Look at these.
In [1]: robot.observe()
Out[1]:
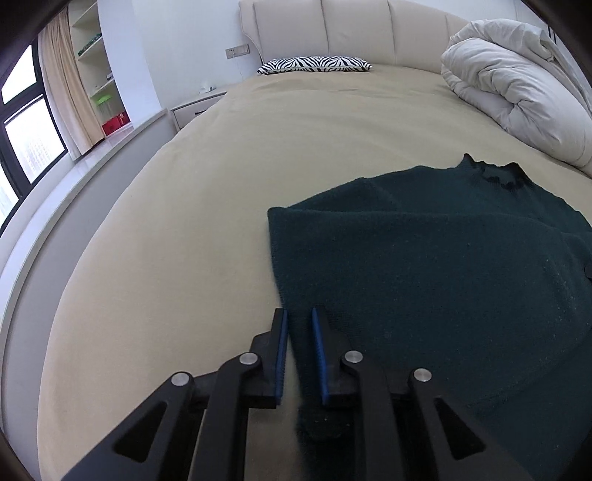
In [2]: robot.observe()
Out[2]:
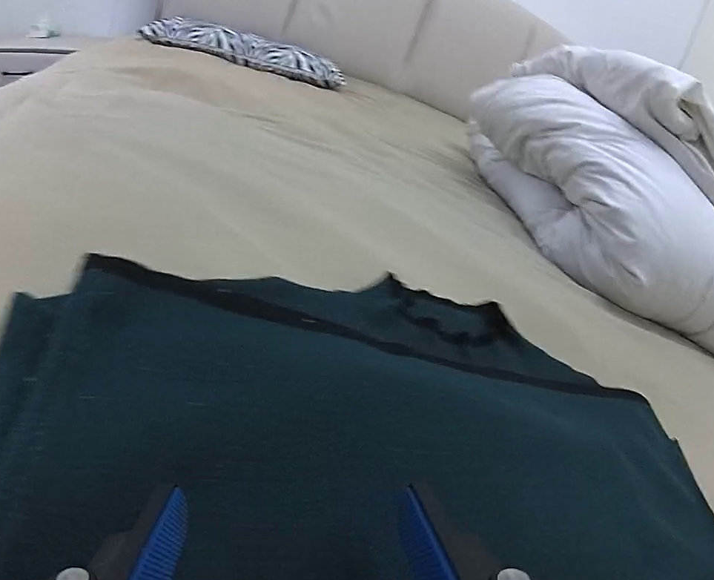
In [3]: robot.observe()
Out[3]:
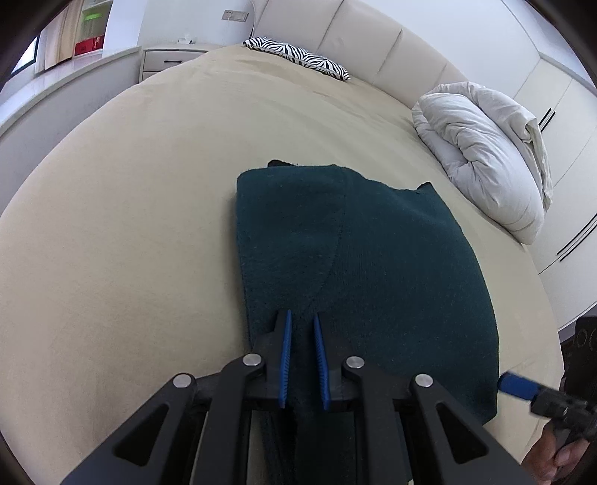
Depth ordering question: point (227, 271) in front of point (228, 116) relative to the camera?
yep

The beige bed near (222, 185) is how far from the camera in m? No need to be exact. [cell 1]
0.19

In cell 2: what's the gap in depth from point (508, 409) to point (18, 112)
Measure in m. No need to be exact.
0.11

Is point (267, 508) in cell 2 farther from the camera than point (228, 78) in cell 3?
nope

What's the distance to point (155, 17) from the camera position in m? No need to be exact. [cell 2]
1.21

